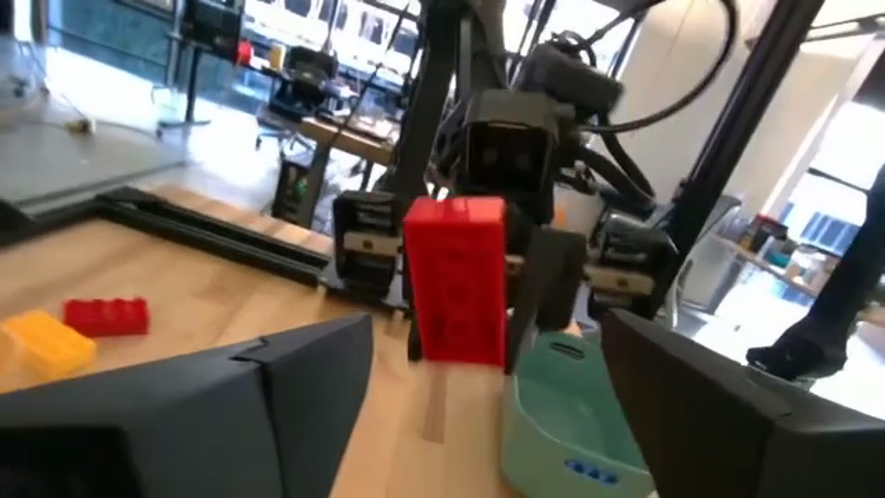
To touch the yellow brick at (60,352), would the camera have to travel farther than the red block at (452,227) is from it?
yes
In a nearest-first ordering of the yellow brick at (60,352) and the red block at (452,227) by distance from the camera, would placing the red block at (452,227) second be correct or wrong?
wrong
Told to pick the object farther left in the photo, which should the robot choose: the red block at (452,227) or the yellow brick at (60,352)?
the yellow brick
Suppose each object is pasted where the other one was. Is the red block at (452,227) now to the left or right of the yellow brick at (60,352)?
left
